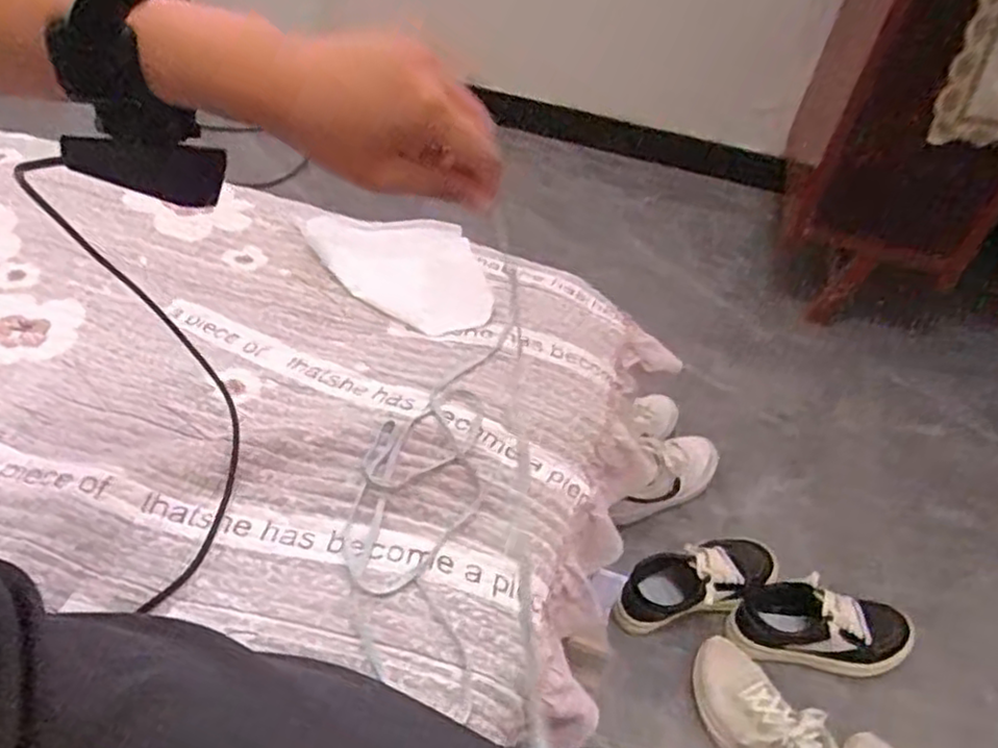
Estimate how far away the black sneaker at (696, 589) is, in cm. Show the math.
Edge pixels: (612, 611), (776, 567)
True size across the line of sight ≈ 23.5 cm
Apparent size = sqrt((776 - 612)^2 + (611 - 567)^2) = 170 px
Focal length ≈ 710 px
Depth = focal length * true size / apparent size = 710 * 23.5 / 170 = 98.1 cm
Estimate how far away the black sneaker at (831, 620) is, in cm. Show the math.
Edge pixels: (730, 613), (913, 646)
True size across the line of sight ≈ 25.1 cm
Apparent size = sqrt((913 - 730)^2 + (646 - 613)^2) = 186 px
Depth = focal length * true size / apparent size = 710 * 25.1 / 186 = 95.8 cm
